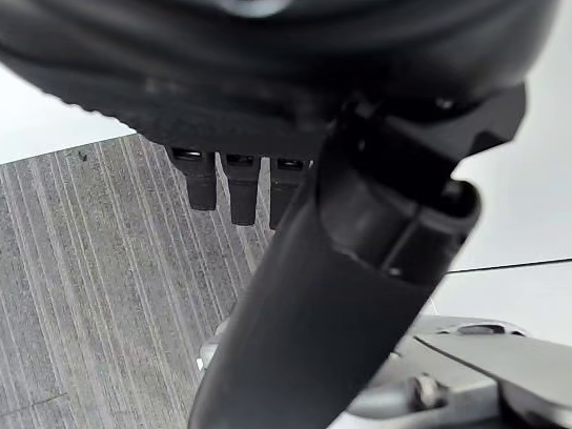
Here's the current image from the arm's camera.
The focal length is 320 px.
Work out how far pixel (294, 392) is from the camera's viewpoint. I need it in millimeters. About 64 mm.
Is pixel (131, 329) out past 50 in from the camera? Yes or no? no
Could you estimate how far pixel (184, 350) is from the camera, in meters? Close to 0.559 m.
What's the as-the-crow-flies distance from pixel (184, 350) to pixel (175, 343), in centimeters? Roughly 2.1 cm in a straight line.
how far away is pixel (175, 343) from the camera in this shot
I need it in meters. Somewhere near 0.560 m.
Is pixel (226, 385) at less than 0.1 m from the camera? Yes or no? yes
